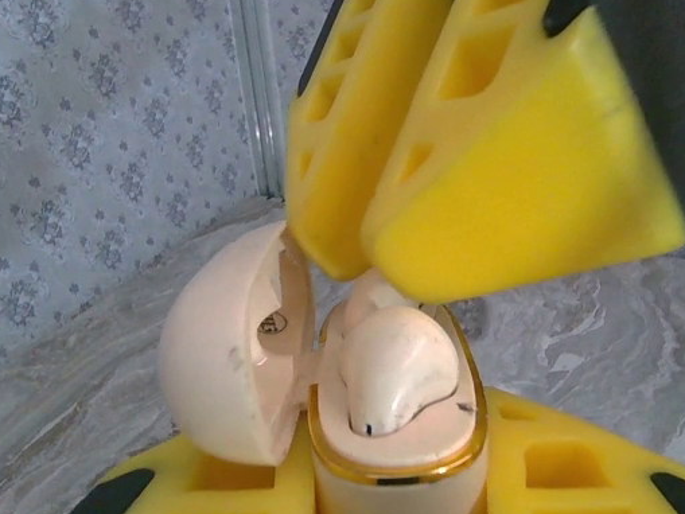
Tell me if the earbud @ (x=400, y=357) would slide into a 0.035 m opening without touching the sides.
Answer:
Yes.
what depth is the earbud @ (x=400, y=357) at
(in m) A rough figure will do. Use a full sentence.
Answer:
The distance between the lens and the earbud @ (x=400, y=357) is 0.06 m.
